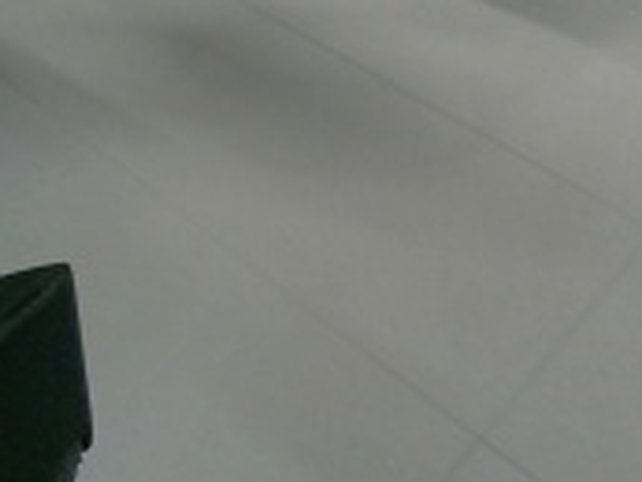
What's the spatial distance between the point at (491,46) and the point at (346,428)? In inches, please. about 6.6 inches
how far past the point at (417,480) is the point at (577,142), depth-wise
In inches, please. about 2.5 inches
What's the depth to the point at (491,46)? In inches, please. about 12.4 inches
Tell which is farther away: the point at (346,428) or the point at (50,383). the point at (346,428)
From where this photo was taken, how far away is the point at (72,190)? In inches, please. about 11.8 inches
